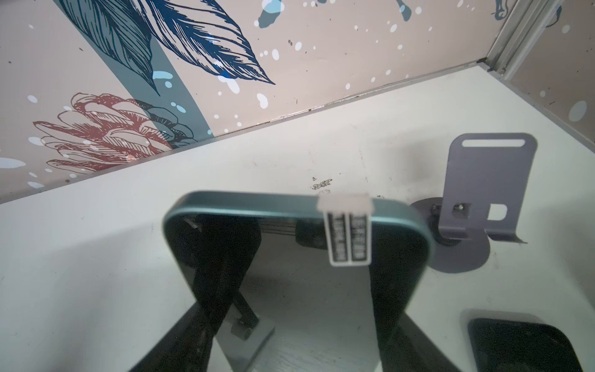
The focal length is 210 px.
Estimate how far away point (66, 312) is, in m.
0.258
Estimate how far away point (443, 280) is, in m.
0.215
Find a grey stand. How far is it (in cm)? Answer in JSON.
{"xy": [488, 168], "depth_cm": 17.0}
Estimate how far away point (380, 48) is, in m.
0.360
